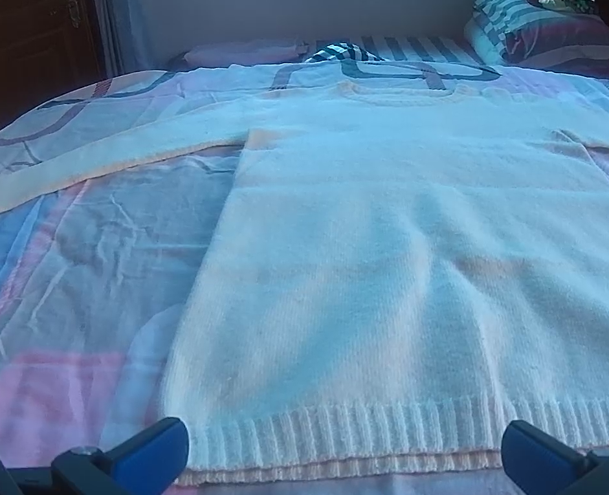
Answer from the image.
less depth (point 402,2 vs point 341,242) = point 341,242
less depth (the bed at pixel 36,285 vs point 105,425) = point 105,425
less depth (point 98,306 vs point 257,222) = point 98,306
less depth (point 491,315 vs point 164,277) = point 491,315
point 491,315–the bed at pixel 36,285 distance (m) = 0.34
